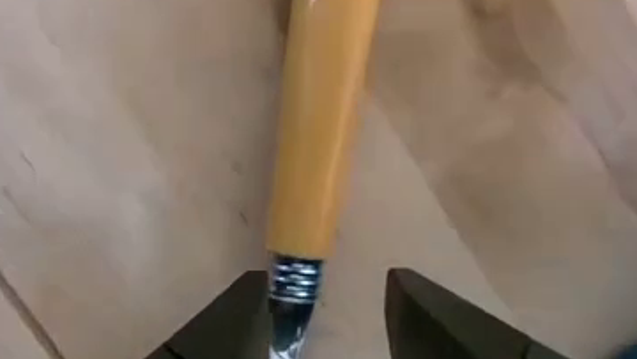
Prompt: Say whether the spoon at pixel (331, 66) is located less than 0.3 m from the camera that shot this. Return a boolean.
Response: True

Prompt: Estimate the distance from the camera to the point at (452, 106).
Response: 0.126 m.

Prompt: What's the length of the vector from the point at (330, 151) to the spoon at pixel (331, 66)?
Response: 0.016 m.

